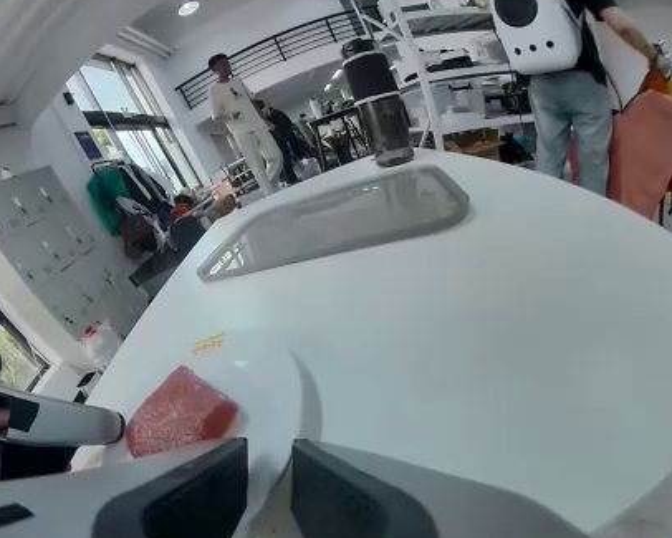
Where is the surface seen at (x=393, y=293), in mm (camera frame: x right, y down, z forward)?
(42, 17, 186)

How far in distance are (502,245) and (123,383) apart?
37.2cm

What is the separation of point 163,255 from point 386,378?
3357mm

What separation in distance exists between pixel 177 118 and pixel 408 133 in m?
6.221

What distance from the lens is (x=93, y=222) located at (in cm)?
204.9

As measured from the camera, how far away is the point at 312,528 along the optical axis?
0.066 m

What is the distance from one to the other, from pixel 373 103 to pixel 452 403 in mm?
517

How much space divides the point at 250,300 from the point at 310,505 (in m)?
0.196

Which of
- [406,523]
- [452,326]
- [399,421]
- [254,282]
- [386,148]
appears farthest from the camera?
[386,148]

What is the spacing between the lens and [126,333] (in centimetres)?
166.0

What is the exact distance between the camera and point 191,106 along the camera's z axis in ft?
16.340

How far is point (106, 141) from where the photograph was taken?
2878 mm

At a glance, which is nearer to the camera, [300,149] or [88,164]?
[88,164]

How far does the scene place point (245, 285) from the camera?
0.273 meters

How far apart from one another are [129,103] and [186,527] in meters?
6.594

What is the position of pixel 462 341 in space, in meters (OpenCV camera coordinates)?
(0.071, 0.037, 0.134)

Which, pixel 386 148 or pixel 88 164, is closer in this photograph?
pixel 386 148

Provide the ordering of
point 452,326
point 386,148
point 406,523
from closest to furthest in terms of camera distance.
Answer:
point 406,523 < point 452,326 < point 386,148

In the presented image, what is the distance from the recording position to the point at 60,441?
0.216ft

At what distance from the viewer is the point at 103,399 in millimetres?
161

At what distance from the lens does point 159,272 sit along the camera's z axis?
2.499m

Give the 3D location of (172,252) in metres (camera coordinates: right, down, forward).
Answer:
(-1.954, -0.272, 2.672)

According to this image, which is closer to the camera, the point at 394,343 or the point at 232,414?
the point at 232,414
